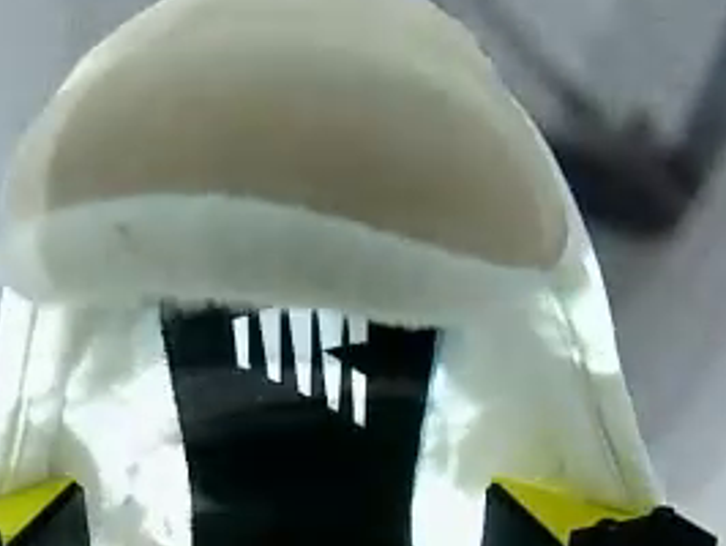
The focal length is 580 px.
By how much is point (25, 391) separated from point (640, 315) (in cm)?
17.1

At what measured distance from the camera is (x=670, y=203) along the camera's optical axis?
16.4 centimetres

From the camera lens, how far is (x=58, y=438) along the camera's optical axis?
0.093 meters

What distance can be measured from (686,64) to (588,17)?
38 millimetres

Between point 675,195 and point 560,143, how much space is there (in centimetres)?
4.5

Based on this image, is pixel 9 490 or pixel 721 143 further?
pixel 721 143

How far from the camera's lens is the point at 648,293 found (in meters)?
0.171

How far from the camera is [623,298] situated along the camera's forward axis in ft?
0.559

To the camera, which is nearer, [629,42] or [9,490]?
[9,490]

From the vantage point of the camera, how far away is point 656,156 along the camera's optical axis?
0.160m

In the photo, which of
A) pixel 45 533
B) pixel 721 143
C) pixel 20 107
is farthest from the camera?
pixel 721 143

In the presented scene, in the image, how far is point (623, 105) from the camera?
15.6 centimetres

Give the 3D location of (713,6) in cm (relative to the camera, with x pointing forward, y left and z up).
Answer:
(15.0, -11.7, 8.5)

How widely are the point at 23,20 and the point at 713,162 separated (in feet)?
0.709

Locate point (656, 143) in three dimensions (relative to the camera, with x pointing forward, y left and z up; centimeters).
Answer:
(15.9, -9.1, 3.9)

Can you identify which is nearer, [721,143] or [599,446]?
[599,446]

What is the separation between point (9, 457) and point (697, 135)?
0.200 meters

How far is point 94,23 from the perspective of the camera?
13.7 centimetres

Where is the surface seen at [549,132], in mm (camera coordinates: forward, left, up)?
(156, -54, 40)

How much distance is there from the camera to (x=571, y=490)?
0.306 ft

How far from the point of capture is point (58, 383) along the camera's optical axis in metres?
0.089

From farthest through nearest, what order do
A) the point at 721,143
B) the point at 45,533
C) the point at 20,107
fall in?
the point at 721,143, the point at 20,107, the point at 45,533

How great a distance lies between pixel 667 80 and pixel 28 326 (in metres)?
0.179
